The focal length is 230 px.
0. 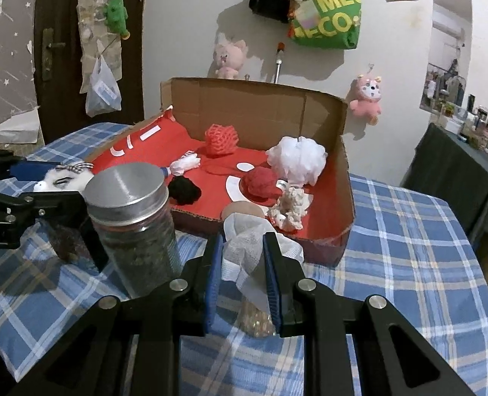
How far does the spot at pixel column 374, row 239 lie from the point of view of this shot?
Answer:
roughly 27.9 centimeters
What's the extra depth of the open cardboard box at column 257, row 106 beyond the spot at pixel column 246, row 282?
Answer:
roughly 30.0 centimeters
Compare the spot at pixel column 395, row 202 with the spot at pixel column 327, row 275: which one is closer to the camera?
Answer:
the spot at pixel column 327, row 275
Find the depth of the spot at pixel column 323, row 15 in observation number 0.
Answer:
roughly 72.0 centimeters
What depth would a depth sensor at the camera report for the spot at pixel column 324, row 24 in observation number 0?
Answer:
roughly 74.6 centimeters
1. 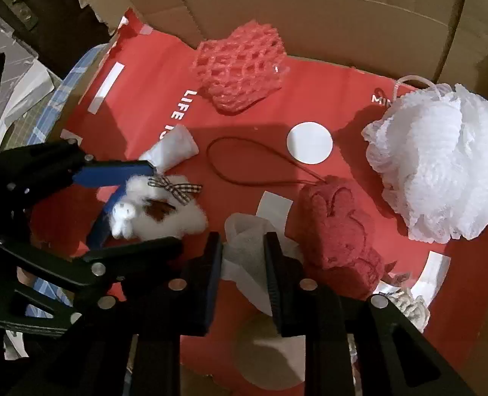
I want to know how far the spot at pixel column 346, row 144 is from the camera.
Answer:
roughly 14.3 centimeters
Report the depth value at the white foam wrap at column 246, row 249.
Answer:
roughly 12.0 centimeters
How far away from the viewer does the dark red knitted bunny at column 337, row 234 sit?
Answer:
roughly 10.4 centimeters
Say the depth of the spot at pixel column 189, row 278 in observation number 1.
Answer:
roughly 8.6 centimeters
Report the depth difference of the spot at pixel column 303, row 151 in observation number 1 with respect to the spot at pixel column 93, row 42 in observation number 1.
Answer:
roughly -55.0 centimeters
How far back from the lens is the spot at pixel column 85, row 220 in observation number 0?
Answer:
roughly 18.2 centimeters
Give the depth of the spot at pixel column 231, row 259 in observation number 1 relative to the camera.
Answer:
roughly 12.0 centimeters
